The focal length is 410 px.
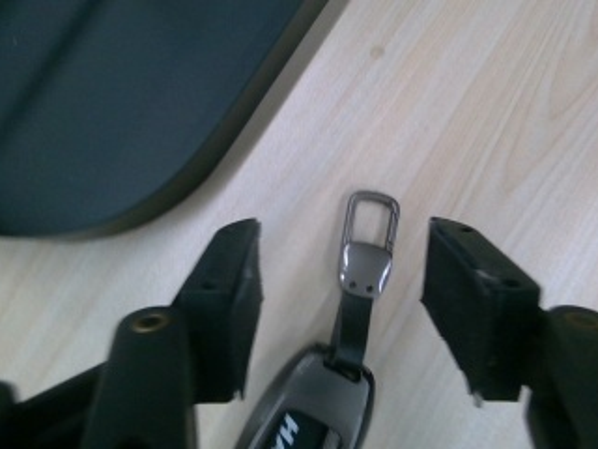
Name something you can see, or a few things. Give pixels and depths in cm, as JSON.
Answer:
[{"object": "dark car key fob", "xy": [311, 420], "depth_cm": 14.4}]

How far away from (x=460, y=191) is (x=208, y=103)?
0.371 feet

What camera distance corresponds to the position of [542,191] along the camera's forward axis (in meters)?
0.172

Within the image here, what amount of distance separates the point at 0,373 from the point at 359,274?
0.146 meters

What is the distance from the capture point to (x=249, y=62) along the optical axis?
173mm

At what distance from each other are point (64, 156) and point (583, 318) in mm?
181

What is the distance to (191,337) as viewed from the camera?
73 millimetres

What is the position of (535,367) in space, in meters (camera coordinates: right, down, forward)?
(0.041, 0.025, 0.070)

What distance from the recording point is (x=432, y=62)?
0.176 m

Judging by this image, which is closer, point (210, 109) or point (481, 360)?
point (481, 360)

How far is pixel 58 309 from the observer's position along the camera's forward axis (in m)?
0.161

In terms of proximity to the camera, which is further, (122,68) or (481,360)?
(122,68)

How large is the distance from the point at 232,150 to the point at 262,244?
4.1cm

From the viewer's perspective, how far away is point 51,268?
163 mm

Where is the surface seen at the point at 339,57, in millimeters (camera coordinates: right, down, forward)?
(18, -73, 175)

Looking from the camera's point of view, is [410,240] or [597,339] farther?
[410,240]

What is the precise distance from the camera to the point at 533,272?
0.550 ft

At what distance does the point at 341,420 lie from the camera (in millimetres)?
143
